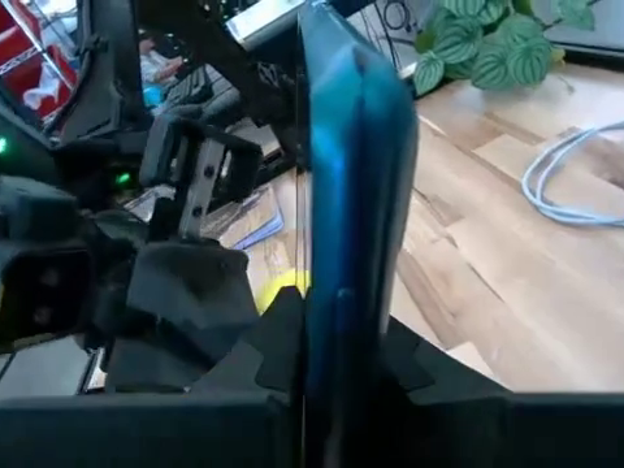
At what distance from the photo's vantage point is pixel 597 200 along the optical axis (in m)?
0.366

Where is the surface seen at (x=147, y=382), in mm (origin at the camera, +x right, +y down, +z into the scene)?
(-75, 68, 186)

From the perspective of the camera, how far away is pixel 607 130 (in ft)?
1.411

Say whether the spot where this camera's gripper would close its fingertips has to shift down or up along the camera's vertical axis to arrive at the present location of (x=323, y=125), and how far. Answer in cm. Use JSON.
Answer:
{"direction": "up", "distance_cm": 3.2}

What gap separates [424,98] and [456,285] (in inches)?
16.74

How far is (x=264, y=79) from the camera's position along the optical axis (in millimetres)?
613

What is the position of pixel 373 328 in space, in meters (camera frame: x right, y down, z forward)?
(0.008, 0.013, 0.058)

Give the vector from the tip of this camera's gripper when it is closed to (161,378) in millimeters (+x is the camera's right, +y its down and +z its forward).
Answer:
(-71, 46, 76)

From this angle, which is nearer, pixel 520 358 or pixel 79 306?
pixel 79 306

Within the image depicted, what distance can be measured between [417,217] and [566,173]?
0.456 feet

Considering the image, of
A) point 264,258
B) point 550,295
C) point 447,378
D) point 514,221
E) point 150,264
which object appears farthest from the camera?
point 264,258

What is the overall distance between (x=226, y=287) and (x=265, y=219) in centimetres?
42.3

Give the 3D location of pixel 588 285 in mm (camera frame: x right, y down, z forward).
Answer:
(193, 36, 308)

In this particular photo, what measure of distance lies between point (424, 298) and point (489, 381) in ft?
1.029

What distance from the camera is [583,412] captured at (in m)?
0.036

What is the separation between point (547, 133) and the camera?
47.2 cm

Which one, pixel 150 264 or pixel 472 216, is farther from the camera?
pixel 472 216

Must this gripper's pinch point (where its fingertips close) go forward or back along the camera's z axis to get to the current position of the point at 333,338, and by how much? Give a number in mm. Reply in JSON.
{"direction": "back", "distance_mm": 51}

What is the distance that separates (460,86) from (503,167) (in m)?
0.256

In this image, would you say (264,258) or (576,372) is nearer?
(576,372)

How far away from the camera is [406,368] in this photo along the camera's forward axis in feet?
0.215

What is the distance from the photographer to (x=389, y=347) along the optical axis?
72 millimetres

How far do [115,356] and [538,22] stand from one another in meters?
0.606

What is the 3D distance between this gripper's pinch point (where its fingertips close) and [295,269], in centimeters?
37.8

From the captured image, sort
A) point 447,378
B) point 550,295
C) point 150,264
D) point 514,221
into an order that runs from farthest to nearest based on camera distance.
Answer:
point 514,221
point 550,295
point 150,264
point 447,378

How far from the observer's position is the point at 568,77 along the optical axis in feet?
1.777

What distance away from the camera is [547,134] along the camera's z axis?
470mm
